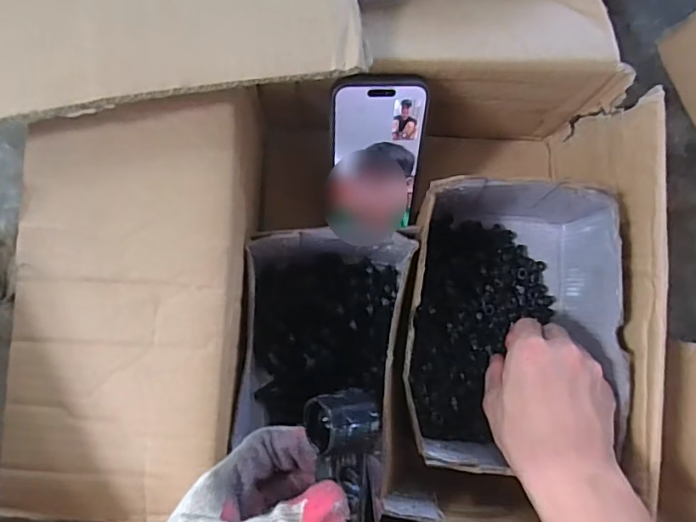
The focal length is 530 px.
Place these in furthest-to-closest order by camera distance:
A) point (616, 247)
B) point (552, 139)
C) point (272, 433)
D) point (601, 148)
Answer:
point (552, 139) → point (601, 148) → point (616, 247) → point (272, 433)

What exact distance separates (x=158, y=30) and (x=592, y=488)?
384mm

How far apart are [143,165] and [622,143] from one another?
35.5 cm

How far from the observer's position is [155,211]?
34.2 cm

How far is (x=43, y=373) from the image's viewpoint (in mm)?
335

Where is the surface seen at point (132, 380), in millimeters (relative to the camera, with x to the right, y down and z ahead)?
(-135, 75, 332)

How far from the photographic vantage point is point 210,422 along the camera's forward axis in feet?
1.089

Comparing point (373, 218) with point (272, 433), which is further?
point (373, 218)

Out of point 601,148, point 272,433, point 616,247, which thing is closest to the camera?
point 272,433

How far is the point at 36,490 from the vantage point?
332mm

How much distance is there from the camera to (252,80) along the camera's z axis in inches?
12.82

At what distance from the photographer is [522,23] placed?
39.8 centimetres

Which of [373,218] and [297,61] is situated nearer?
[297,61]

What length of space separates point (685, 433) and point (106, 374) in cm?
42.1

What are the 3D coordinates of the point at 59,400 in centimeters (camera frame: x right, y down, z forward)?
(-18.1, 8.7, 33.2)

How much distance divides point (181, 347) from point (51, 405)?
0.088 meters

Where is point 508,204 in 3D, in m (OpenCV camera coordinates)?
(0.148, -0.052, 0.493)

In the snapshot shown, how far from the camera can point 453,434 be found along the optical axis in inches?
16.84

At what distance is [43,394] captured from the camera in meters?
0.334

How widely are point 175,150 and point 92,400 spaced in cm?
16.5

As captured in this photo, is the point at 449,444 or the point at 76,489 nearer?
the point at 76,489

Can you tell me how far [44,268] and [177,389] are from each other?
115 mm

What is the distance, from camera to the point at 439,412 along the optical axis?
43.0cm
